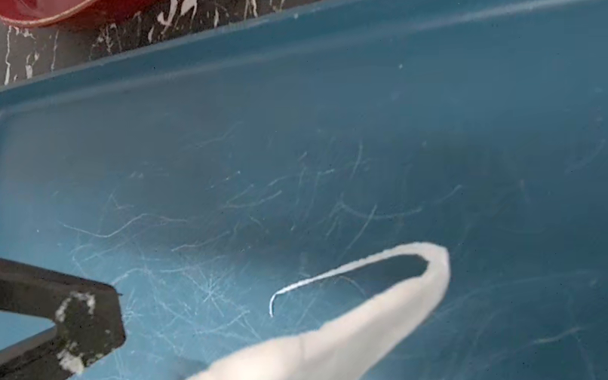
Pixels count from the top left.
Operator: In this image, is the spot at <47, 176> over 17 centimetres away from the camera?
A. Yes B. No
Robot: A.
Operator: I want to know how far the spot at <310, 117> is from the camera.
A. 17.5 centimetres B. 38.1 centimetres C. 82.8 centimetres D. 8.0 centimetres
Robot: A.
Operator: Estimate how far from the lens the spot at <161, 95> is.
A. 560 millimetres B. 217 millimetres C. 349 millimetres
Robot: B.
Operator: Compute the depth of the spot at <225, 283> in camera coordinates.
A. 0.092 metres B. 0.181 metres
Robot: B.
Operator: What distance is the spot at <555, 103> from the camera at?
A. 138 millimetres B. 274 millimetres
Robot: A.
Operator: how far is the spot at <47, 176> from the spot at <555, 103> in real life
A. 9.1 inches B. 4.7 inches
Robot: A.
